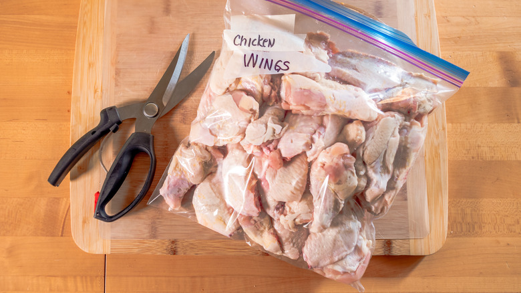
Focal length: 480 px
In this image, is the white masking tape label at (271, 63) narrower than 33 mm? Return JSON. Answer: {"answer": true}
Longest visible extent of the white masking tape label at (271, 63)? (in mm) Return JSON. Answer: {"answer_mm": 109}
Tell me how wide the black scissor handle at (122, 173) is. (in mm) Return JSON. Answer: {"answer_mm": 53}
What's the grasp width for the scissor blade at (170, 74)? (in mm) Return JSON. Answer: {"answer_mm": 19}
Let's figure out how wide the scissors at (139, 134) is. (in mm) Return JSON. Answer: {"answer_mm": 82}
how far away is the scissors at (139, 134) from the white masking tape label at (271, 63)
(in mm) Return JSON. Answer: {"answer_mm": 185}
